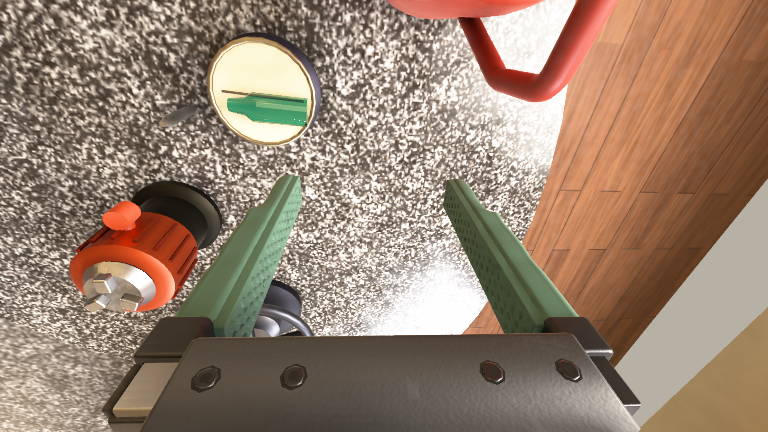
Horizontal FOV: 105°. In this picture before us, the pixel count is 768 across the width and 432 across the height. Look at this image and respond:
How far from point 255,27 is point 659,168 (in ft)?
6.932

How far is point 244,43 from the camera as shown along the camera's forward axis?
315 mm

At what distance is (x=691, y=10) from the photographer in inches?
48.67

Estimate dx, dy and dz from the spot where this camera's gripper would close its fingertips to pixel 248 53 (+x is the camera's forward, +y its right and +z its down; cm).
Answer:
(15.4, -14.1, -16.2)

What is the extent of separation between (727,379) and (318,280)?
4.368 meters

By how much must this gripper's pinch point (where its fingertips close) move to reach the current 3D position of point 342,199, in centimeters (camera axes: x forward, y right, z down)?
(31.0, -6.1, -1.2)

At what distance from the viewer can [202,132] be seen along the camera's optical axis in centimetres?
39.6

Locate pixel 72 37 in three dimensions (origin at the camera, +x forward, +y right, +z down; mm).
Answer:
(327, -344, -197)

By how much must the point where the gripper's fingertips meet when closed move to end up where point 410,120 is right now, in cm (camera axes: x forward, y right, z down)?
(26.0, 4.4, -12.4)

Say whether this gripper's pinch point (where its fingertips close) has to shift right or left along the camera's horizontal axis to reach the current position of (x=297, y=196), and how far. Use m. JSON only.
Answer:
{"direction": "left", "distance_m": 0.039}

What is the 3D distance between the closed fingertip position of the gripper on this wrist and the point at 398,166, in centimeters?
30.3

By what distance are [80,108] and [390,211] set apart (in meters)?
0.425

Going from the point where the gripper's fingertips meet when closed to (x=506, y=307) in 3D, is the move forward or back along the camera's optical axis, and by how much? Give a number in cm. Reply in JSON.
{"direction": "back", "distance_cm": 7.2}

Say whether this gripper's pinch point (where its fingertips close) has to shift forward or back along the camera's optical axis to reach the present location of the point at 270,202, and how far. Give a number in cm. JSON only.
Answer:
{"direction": "back", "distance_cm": 3.7}

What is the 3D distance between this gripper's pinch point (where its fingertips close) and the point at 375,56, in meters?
0.285

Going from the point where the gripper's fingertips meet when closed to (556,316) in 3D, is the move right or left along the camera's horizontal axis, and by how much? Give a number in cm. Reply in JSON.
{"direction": "right", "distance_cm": 5.3}

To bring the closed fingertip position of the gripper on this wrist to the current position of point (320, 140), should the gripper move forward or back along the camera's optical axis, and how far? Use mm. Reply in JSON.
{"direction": "forward", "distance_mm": 257}

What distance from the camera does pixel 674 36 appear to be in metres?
1.281

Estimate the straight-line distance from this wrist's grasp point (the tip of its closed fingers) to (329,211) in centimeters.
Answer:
32.9

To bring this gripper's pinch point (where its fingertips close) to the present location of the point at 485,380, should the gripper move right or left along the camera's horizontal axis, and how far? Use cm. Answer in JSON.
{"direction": "right", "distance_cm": 2.4}
